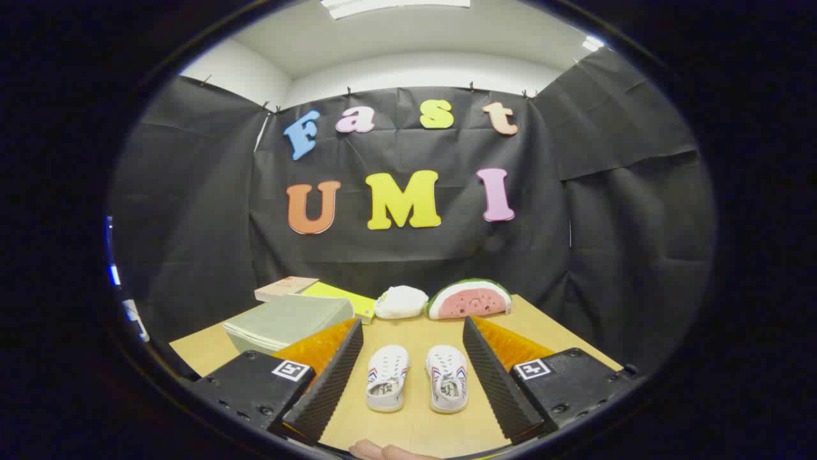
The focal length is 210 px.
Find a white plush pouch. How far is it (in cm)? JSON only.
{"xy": [401, 303], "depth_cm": 61.4}
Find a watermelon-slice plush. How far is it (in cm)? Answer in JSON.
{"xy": [470, 298], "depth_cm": 59.7}
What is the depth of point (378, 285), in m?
0.92
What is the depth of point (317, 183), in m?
0.93
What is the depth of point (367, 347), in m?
0.43
